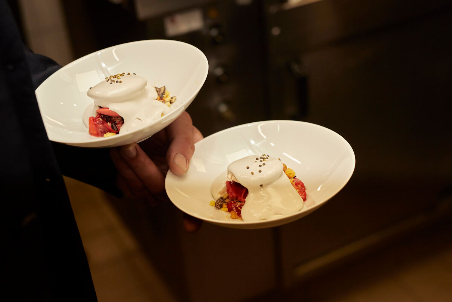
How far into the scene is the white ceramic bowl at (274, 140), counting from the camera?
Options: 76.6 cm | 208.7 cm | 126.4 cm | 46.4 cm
76.6 cm
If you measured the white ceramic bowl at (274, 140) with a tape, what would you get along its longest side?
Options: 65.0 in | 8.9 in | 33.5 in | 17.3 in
8.9 in
